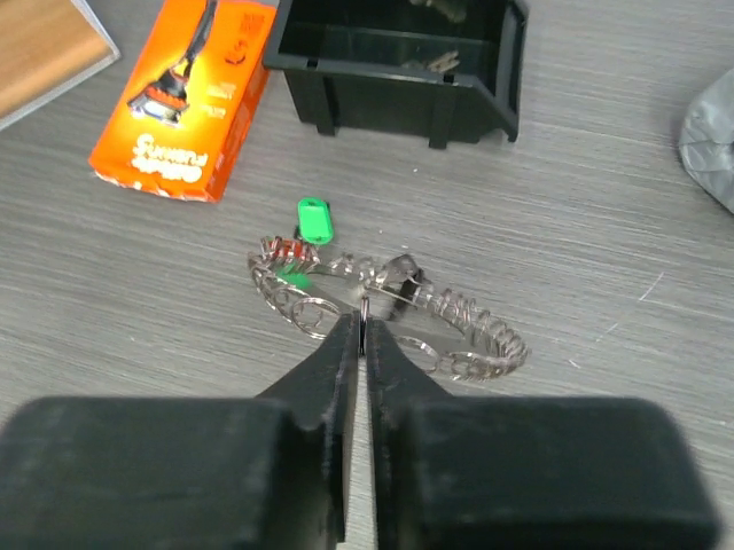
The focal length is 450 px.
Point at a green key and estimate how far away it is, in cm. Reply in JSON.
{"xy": [314, 212], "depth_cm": 32.4}
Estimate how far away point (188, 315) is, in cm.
32.9
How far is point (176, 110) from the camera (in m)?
0.354
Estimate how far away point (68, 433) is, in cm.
3.3
